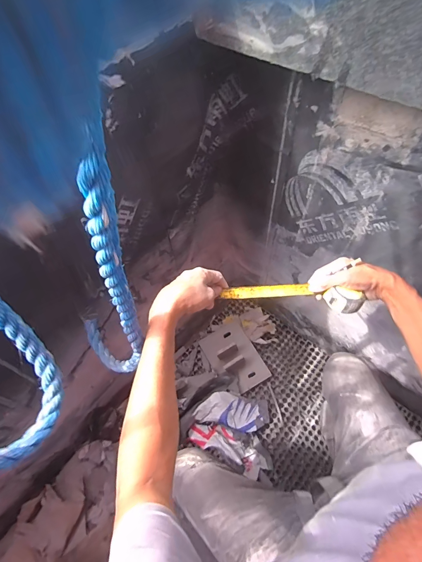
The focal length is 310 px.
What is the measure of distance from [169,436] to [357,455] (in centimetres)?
41.9

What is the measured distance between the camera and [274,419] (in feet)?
3.68

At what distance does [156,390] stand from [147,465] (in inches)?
3.45

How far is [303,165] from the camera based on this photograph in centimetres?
73.3

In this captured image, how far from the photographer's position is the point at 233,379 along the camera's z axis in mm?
1164

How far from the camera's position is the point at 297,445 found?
108.7cm

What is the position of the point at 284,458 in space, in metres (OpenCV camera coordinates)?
(0.255, 0.613, 1.063)

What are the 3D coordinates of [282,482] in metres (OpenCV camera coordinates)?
(0.239, 0.670, 1.024)

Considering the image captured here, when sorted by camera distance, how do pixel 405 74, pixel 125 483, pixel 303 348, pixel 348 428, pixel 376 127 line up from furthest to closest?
pixel 303 348 → pixel 348 428 → pixel 376 127 → pixel 405 74 → pixel 125 483

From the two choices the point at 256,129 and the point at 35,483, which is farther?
the point at 35,483

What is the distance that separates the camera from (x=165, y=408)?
0.41 m

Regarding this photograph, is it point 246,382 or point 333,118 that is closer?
point 333,118

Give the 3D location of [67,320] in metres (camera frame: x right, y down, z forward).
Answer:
(-0.357, 0.099, 0.767)

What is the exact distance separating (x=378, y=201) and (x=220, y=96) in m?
0.45

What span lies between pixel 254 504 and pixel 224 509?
5.8 cm

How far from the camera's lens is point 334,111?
599mm

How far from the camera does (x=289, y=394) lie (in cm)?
117.3

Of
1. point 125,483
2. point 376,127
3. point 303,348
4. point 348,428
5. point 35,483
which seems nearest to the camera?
point 125,483

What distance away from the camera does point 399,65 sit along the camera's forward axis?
0.42 meters

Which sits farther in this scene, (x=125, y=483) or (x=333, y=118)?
(x=333, y=118)

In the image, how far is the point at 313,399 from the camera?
1159mm

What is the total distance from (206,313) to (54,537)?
0.87m

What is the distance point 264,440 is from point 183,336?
49.5 cm
